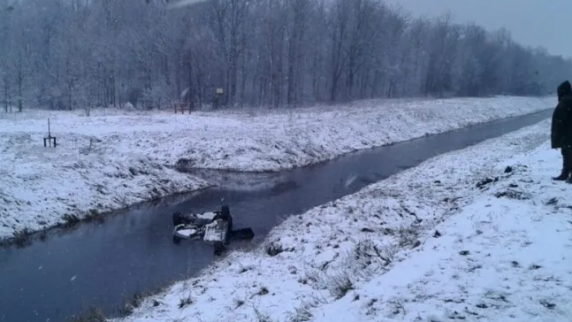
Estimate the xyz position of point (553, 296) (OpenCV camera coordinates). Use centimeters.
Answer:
(357, 181, 604)

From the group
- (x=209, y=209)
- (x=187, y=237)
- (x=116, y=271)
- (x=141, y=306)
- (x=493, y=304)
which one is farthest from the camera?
(x=209, y=209)

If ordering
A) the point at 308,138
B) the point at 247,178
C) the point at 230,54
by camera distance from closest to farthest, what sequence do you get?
the point at 247,178
the point at 308,138
the point at 230,54

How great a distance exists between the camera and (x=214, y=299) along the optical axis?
30.5ft

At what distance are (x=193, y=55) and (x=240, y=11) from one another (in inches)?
358

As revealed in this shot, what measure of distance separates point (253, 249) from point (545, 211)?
7.94 m

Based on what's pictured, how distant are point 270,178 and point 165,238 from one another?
36.5ft

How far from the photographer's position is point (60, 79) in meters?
51.6

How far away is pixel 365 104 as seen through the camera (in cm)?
6013

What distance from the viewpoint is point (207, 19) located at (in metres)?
54.5

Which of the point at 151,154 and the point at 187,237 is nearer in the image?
the point at 187,237

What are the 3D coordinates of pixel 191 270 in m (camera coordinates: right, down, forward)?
(-2.74, 3.16, 12.42)

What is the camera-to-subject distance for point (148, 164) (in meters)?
23.3

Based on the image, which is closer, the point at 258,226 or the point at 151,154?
the point at 258,226

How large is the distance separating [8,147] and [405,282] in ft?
76.5

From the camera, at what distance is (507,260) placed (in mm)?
7342

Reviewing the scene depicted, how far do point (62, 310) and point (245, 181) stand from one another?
595 inches

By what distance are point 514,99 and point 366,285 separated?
282 feet

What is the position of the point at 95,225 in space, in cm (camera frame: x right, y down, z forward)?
(-761, 255, 1687)

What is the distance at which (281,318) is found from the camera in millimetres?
7861

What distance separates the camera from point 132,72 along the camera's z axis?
54295 millimetres

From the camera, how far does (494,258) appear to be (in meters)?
7.50

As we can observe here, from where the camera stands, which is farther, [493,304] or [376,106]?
[376,106]
